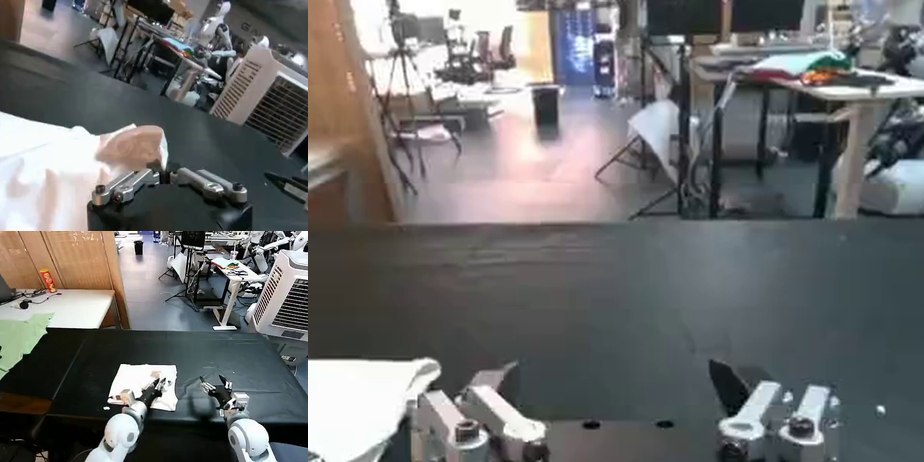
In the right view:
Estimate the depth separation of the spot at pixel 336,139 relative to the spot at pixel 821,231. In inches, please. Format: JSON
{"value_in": 26.7}
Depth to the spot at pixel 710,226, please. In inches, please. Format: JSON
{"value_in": 24.3}
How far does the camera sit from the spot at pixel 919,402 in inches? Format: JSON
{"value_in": 13.1}
